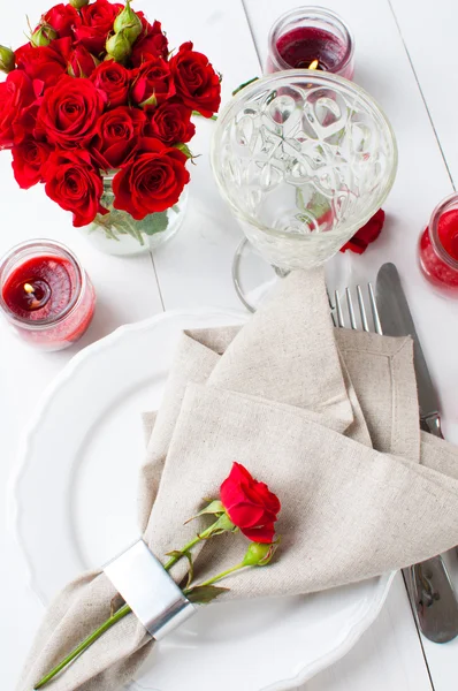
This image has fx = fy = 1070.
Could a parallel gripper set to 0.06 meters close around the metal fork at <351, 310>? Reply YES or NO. YES.
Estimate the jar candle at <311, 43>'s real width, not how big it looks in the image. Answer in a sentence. The jar candle at <311, 43> is roughly 0.053 meters across.
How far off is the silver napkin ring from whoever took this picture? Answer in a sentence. From the viewpoint of this photo, the silver napkin ring is 0.542 meters away.
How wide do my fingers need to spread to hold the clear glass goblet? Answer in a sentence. The width across the clear glass goblet works out to 0.104 meters.
